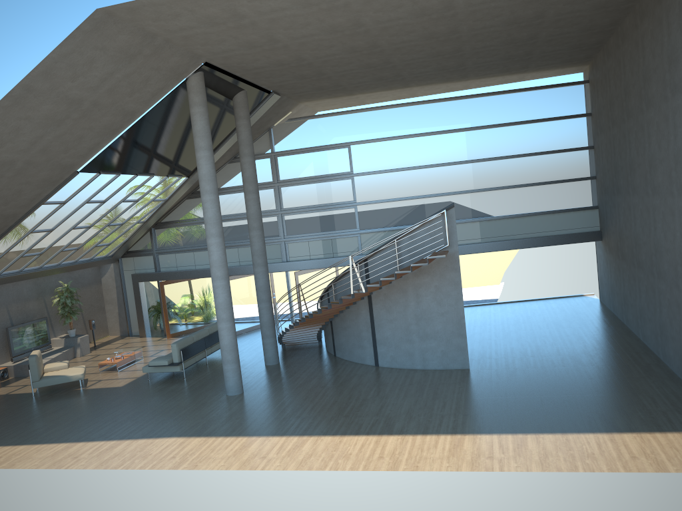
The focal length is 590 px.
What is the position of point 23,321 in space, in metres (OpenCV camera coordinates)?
(-9.74, 2.01, 18.12)

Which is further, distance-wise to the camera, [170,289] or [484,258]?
[484,258]

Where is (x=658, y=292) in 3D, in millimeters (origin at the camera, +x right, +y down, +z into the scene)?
(6384, 744, 11881)

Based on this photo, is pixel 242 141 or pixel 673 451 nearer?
pixel 673 451

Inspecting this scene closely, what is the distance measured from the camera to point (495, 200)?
1793 cm

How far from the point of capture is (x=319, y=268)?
60.5 feet

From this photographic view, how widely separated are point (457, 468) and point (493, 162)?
11529mm

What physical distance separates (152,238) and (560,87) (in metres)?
14.1

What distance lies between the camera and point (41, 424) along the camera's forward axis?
12280 millimetres

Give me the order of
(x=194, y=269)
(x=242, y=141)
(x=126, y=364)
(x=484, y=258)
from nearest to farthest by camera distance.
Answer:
(x=242, y=141)
(x=126, y=364)
(x=194, y=269)
(x=484, y=258)

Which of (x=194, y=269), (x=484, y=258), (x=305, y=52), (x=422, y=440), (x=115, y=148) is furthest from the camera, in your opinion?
(x=484, y=258)

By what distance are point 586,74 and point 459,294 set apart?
929 cm

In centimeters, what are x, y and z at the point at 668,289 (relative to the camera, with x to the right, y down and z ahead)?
(619, 64, 1117)

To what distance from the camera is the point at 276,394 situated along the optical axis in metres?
12.6

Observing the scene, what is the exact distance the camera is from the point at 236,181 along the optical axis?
19.1 m

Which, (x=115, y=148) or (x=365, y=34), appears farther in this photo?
(x=115, y=148)

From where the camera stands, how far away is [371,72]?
1504 centimetres

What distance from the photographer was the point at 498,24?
39.1ft

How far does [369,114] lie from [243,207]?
5.04 meters

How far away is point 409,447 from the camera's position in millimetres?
9141

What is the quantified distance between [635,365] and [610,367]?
480 millimetres

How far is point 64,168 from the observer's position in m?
12.7

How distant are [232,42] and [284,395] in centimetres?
716
